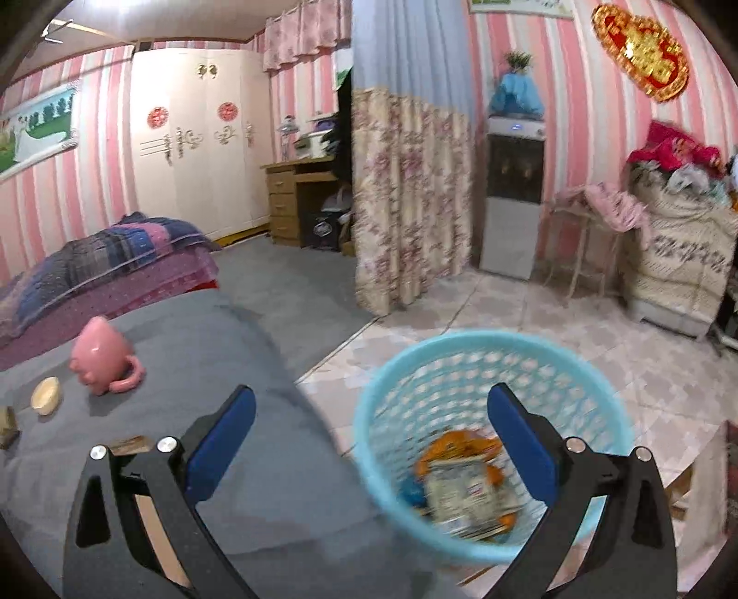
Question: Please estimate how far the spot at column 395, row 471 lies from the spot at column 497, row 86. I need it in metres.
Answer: Around 2.06 metres.

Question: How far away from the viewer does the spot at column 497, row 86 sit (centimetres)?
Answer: Around 131 centimetres.

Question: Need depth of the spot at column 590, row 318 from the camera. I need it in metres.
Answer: Around 1.21 metres.

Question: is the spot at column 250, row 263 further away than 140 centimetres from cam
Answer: Yes.

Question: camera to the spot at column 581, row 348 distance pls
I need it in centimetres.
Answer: Around 101 centimetres.

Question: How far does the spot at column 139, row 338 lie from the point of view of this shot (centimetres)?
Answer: Around 30 centimetres.

